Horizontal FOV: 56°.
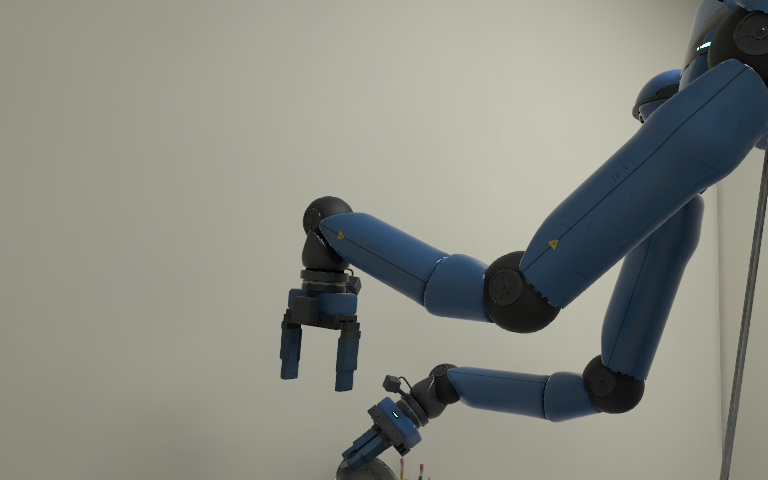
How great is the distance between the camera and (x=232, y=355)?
4.518 ft

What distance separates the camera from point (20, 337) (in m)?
1.173

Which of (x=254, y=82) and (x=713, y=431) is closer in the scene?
(x=254, y=82)

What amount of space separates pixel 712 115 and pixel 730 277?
1803mm

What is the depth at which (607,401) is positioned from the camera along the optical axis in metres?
1.136

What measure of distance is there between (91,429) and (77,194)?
400mm

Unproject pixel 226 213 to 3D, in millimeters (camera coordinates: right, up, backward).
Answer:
(-305, 51, -1401)

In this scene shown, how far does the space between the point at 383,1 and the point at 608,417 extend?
48.97 inches

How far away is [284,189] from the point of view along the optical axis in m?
1.479

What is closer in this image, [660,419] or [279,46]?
[279,46]

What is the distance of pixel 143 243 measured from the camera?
51.30 inches

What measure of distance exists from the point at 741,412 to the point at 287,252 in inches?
62.78

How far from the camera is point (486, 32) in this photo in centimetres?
186.5

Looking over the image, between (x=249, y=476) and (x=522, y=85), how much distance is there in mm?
1195

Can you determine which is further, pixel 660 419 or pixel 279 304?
pixel 660 419

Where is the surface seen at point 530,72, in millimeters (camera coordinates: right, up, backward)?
(394, 450, -1945)

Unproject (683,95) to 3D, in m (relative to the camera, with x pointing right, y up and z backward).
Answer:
(0.310, 0.149, -0.748)

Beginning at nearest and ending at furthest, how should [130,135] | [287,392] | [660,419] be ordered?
1. [130,135]
2. [287,392]
3. [660,419]

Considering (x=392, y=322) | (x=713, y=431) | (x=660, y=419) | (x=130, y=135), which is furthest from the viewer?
(x=713, y=431)

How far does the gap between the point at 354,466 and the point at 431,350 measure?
0.420 m

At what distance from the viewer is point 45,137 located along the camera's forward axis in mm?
1227

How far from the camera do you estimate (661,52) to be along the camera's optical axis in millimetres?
2312

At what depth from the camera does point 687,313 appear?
224.1cm
